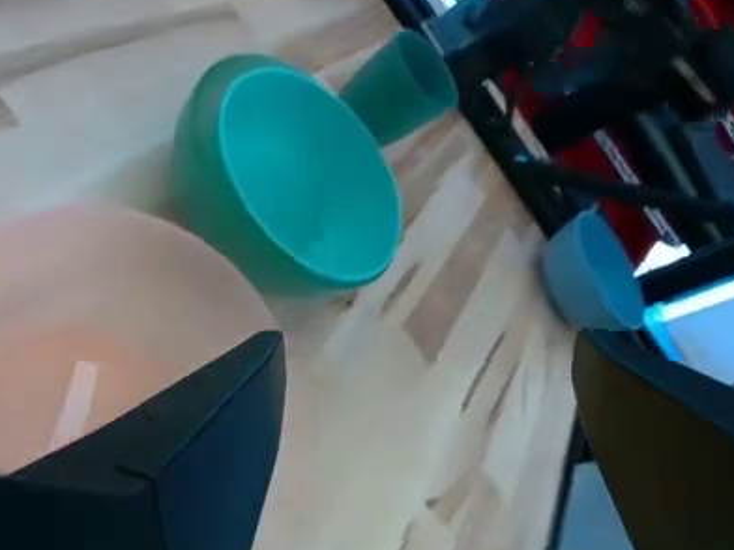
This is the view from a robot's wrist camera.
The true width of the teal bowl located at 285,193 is 16 centimetres.
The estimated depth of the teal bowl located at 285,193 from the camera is 44 centimetres.
